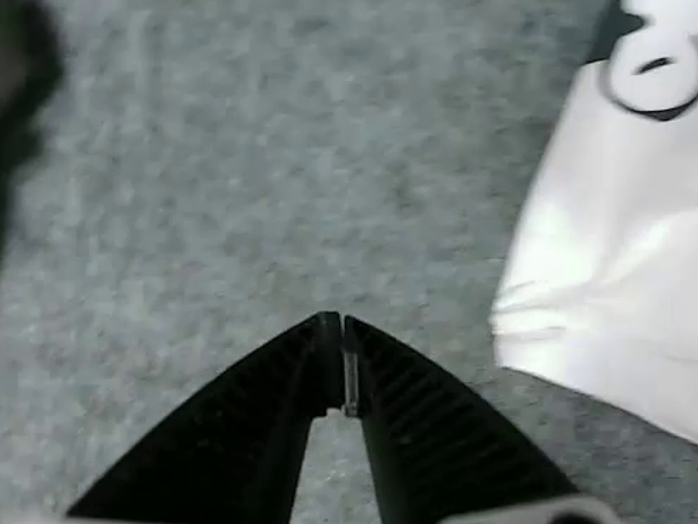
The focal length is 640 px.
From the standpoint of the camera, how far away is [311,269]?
0.683 ft

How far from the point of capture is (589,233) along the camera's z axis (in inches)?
8.05

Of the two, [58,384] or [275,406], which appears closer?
[275,406]

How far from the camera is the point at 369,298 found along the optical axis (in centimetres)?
21.1

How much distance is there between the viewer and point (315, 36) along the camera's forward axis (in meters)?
0.19

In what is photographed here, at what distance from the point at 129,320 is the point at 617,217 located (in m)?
0.16

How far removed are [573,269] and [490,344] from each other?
3.7cm

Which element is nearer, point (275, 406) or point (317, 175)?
point (275, 406)

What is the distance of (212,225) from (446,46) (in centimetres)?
9.1

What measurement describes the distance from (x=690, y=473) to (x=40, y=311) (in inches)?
8.91

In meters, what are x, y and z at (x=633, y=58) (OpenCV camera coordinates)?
(0.086, -0.061, 0.190)

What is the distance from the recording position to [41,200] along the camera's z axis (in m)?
0.20

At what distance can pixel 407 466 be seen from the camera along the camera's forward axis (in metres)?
0.09

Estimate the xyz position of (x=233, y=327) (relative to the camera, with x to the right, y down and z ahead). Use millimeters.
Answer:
(-38, 21, 213)

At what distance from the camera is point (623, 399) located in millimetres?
219

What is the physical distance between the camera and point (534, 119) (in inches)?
7.68

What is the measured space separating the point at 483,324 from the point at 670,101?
0.295 feet

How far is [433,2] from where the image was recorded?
18.6cm

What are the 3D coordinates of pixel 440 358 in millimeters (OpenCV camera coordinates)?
(30, 32, 216)

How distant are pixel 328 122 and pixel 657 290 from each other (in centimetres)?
11.9

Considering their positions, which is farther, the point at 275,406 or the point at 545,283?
the point at 545,283
